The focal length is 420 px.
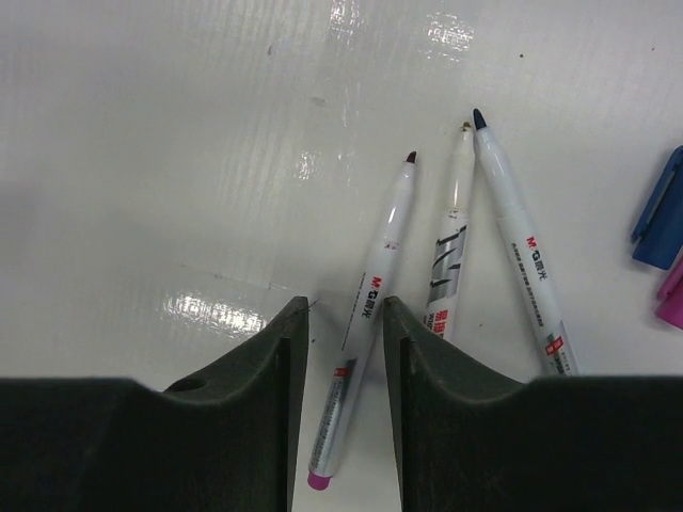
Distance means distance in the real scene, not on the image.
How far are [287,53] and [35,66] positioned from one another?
96 millimetres

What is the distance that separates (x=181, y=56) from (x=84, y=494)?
0.500ft

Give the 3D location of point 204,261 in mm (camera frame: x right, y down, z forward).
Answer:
(-55, 0, 159)

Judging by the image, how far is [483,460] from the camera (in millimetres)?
47

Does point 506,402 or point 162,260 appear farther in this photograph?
point 162,260

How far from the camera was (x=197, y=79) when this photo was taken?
0.148 meters

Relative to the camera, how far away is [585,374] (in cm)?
15.4

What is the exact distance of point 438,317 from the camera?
14.9cm

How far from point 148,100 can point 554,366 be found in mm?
173

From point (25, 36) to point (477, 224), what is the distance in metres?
0.177

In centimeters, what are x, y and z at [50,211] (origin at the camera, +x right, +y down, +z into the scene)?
(-11.7, -2.0, 16.3)

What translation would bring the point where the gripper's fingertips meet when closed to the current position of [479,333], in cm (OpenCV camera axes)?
(4.9, 1.0, 0.2)

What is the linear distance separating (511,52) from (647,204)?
0.219 feet

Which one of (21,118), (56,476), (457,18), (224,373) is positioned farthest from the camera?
(21,118)

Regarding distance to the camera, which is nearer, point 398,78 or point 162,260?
point 398,78

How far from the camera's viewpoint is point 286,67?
144 millimetres

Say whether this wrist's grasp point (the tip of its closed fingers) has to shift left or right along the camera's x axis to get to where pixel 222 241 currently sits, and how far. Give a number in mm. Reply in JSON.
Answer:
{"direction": "left", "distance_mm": 46}

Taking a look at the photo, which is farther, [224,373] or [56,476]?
[224,373]

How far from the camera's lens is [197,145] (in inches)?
5.98

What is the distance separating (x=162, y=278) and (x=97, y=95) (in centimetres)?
7.2

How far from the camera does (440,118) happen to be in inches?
5.54

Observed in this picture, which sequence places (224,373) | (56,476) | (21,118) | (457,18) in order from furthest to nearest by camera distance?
(21,118) > (457,18) > (224,373) > (56,476)

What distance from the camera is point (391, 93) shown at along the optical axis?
0.141 m

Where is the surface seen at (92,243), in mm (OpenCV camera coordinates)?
(-101, -7, 164)

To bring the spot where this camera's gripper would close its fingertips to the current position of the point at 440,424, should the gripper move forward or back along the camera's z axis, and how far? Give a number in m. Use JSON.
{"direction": "back", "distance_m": 0.097}

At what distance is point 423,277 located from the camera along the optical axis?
14.9cm

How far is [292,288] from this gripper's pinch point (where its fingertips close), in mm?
22
